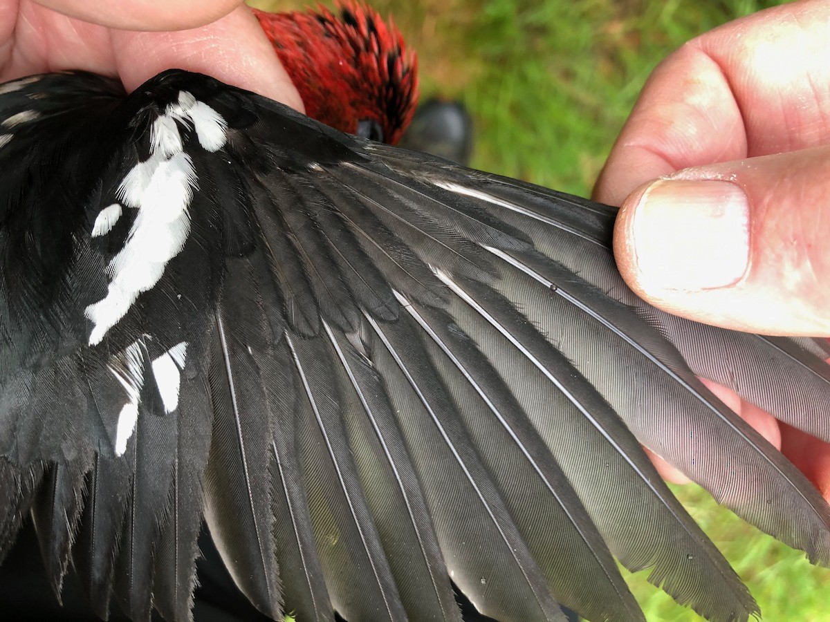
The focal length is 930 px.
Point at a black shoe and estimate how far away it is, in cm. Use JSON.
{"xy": [440, 131], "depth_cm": 127.7}
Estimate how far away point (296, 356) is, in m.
0.64
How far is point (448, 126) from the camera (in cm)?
127.4
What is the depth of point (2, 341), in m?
0.64
